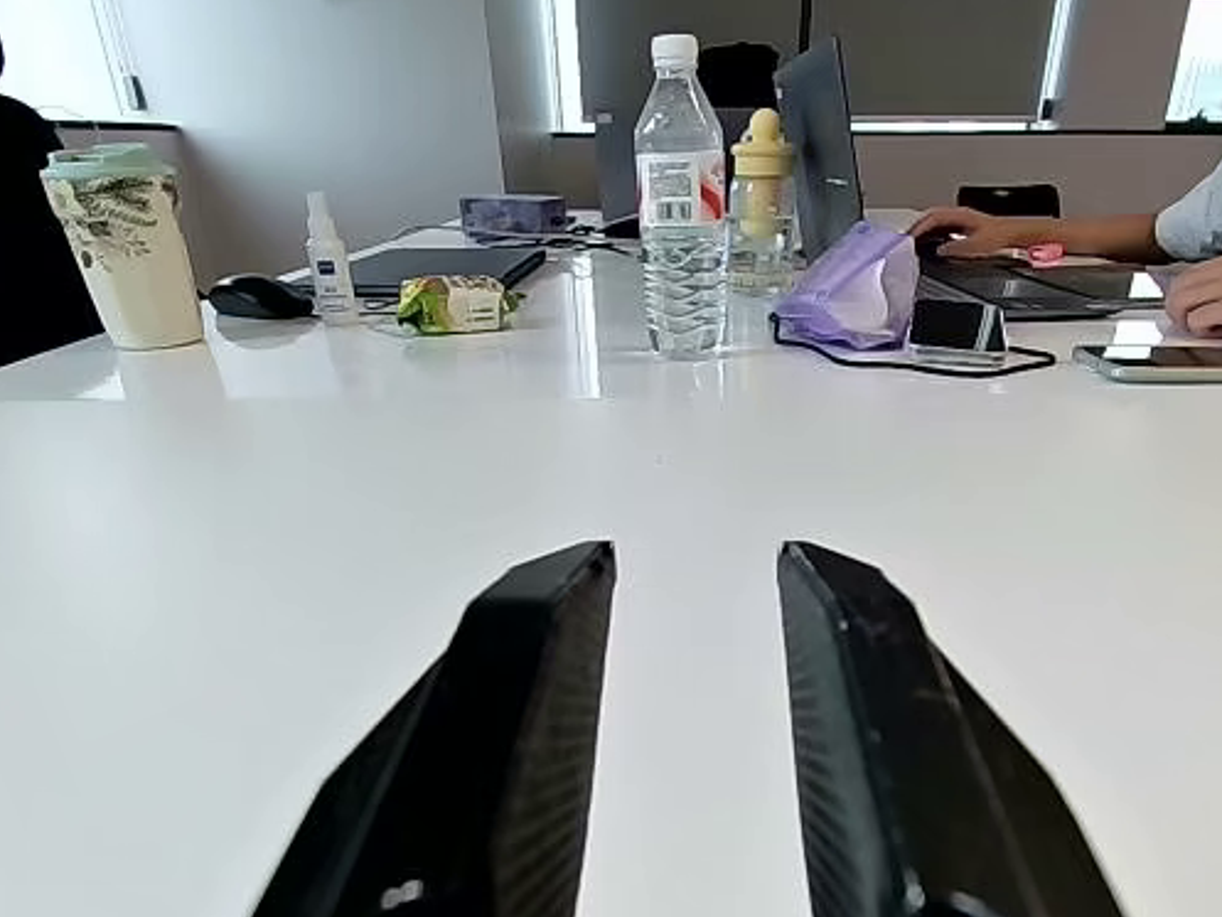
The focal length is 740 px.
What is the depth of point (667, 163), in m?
0.540
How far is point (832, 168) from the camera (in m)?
0.762
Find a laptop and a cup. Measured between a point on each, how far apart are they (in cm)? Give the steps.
Laptop: at (824, 146), depth ≈ 76.6 cm
Cup: at (126, 244), depth ≈ 56.9 cm
Gap in the image plane ≈ 58.9 cm
Depth gap = 76.6 - 56.9 = 19.7 cm
Total distance = √(gap in the image plane² + depth gap²) = √(58.9² + 19.7²) = 62.1 cm
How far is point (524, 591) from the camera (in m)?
0.078
